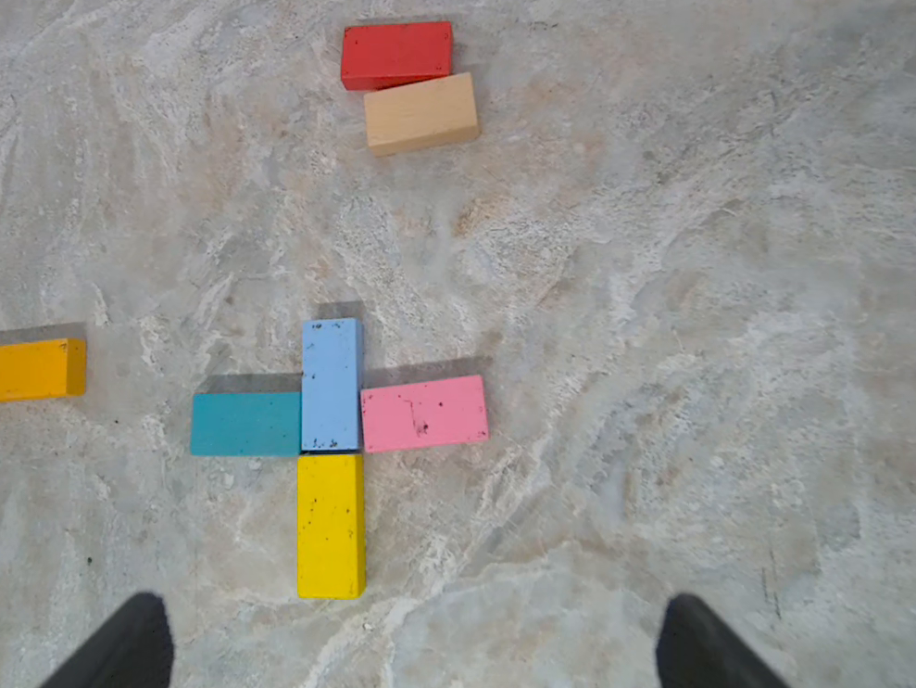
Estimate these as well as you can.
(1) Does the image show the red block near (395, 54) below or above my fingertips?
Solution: above
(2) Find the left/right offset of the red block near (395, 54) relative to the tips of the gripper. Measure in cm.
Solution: left 1.7
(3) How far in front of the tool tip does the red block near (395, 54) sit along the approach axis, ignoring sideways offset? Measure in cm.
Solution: 29.3
